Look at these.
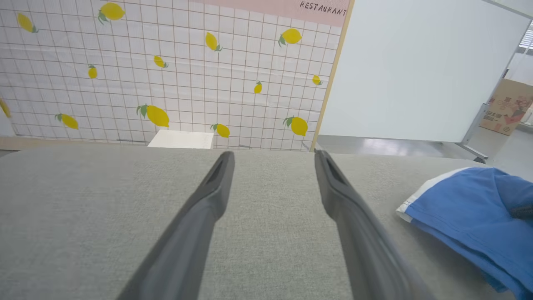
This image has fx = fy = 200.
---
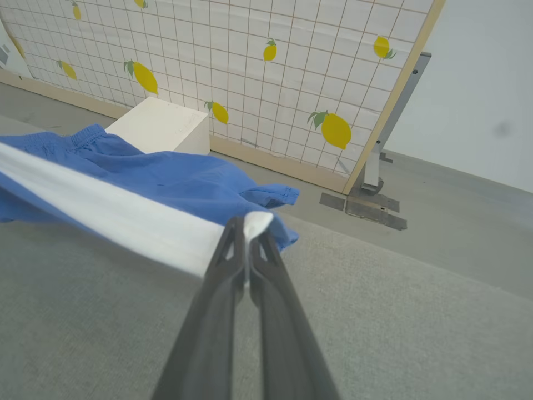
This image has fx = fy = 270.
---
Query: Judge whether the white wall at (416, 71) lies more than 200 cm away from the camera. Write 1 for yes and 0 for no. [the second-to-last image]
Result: 0
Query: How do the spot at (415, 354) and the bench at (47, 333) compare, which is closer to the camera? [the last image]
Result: the bench at (47, 333)
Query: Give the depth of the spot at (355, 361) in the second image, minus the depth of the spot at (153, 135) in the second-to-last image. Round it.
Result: -63 cm
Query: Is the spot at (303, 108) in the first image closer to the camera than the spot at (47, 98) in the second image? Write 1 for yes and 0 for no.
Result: 1
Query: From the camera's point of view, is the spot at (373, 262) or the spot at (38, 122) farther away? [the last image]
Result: the spot at (38, 122)
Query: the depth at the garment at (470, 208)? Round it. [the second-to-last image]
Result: 22 cm
